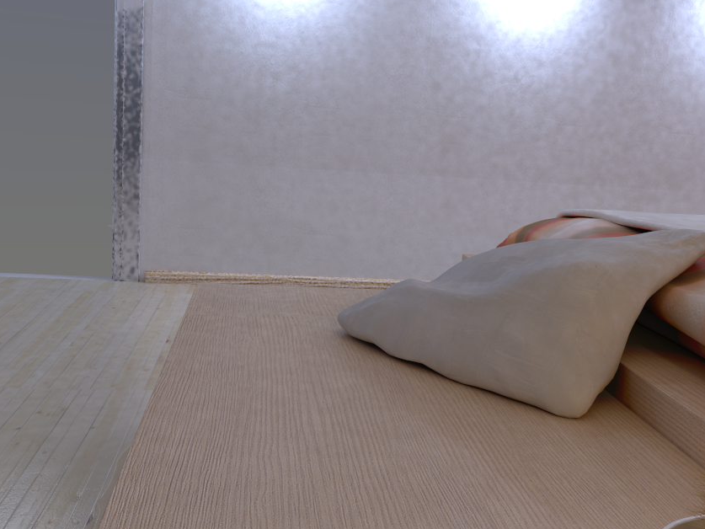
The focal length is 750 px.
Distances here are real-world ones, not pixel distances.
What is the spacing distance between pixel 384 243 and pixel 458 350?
1.97m

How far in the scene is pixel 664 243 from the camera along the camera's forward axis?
1.12 meters

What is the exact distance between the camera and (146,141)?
112 inches

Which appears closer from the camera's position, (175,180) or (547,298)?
(547,298)

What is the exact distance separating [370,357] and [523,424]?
1.01 ft

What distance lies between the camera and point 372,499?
2.41 ft

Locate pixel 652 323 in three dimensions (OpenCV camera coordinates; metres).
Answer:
(0.49, 0.10, 1.21)

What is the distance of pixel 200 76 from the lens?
111 inches

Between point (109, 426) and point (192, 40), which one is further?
point (192, 40)

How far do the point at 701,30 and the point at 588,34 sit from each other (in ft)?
1.60

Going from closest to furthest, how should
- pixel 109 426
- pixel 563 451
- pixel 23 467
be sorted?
pixel 563 451 < pixel 23 467 < pixel 109 426

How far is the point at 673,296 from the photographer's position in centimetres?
108

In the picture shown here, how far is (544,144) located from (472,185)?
0.34m

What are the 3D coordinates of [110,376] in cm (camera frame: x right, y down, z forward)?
(-61, 28, 190)

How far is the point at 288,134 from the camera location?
291 cm

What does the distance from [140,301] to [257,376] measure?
1.69m

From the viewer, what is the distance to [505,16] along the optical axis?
2.92 meters

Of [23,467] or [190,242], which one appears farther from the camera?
[190,242]

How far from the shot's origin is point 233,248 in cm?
297

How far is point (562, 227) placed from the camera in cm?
160

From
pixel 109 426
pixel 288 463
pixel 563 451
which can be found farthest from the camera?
pixel 109 426

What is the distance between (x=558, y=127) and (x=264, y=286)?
1.84m

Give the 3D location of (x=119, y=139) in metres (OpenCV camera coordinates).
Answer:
(-0.88, -0.47, 2.84)
